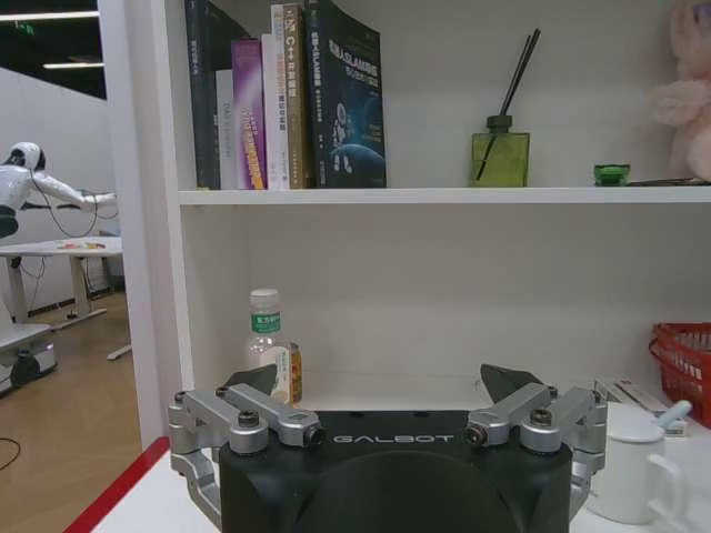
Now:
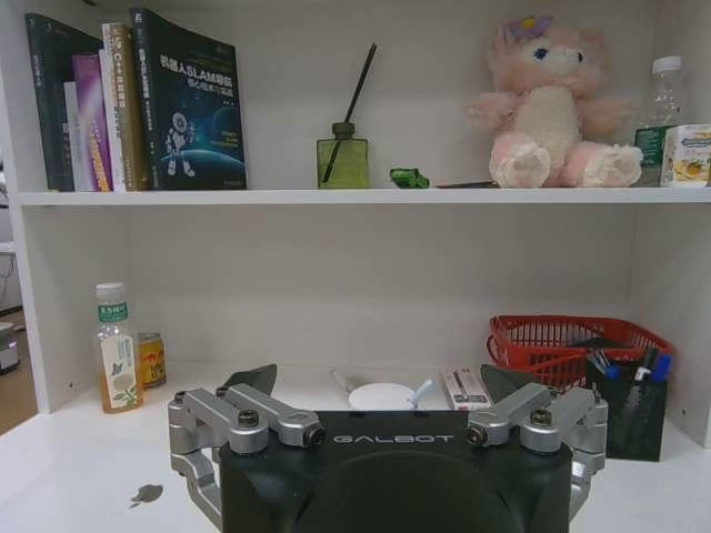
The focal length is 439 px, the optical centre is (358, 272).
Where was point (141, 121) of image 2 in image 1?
[309, 112]
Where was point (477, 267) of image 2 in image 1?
[634, 271]
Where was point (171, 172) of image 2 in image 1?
[336, 168]
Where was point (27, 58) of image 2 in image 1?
[185, 44]
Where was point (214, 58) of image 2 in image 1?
[364, 44]
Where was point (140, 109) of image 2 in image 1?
[308, 98]
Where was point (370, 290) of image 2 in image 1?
[514, 296]
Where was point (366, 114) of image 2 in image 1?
[523, 107]
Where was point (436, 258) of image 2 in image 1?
[589, 261]
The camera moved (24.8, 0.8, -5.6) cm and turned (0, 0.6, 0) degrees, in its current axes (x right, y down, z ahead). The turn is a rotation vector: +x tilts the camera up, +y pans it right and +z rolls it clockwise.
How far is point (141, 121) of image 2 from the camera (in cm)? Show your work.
Match in image 1: (309, 112)
Lens distortion: small
With the camera's turn undone = (309, 112) rotated by (0, -0.6, 0) degrees = (304, 112)
Disparity in x = 304 - 141 = 163 px
Pixels from centre = 304 - 358 = -54 px
Depth = (focal length · move right - pixels from centre · move ahead) / disparity = (439 · 24.8 - (-54) · (-5.6)) / 163 = (10887.2 - 302.4) / 163 = 10584.8 / 163 = 64.9 cm
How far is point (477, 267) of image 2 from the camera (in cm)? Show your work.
Match in image 1: (634, 271)
Lens distortion: small
With the camera's turn undone = (634, 271) rotated by (0, -0.6, 0) degrees = (628, 271)
Disparity in x = 628 - 477 = 151 px
Pixels from centre = 628 - 358 = 270 px
Depth = (focal length · move right - pixels from centre · move ahead) / disparity = (439 · 24.8 - 270 · (-5.6)) / 151 = (10887.2 - (-1512)) / 151 = 12399.2 / 151 = 82.1 cm
